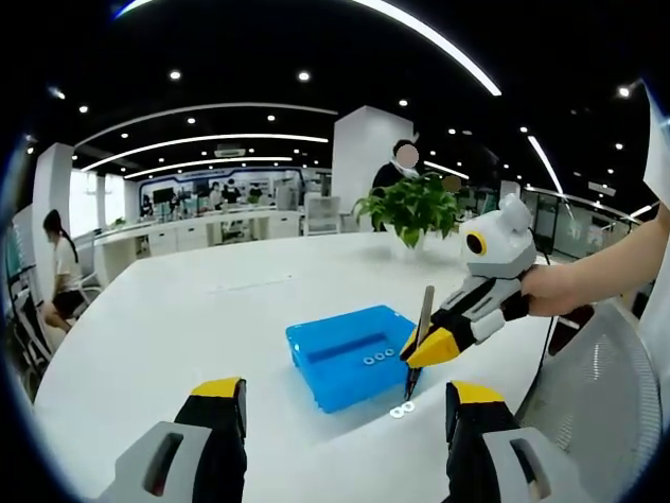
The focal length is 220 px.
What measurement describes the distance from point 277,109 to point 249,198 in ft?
7.150

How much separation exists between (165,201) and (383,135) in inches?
183.15

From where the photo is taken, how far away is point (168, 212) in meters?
4.203

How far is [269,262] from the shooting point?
752 mm

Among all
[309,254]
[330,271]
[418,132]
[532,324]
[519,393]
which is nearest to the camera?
[519,393]

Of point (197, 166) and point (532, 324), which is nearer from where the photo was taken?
point (532, 324)

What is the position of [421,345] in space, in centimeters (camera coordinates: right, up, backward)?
(7.9, -8.5, -18.0)

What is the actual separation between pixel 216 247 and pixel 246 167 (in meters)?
4.522

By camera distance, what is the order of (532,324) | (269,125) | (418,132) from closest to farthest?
1. (532,324)
2. (418,132)
3. (269,125)

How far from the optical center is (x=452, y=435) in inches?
2.42

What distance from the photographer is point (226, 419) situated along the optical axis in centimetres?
6.0

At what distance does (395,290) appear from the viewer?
1.785 ft

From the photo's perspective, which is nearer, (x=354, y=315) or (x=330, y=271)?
(x=354, y=315)

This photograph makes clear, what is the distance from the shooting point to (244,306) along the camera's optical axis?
0.444m

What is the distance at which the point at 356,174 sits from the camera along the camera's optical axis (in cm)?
318.0

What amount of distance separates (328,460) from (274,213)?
8.984 feet

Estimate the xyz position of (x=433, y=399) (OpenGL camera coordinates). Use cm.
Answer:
(11.9, -17.9, -21.0)

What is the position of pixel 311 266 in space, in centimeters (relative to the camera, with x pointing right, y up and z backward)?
(-7.6, -4.9, -71.5)

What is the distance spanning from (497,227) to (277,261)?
69.3 centimetres

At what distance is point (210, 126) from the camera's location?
3.552m

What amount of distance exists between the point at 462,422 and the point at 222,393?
105 millimetres

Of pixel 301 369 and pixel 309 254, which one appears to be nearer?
pixel 301 369

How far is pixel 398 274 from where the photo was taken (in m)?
0.662
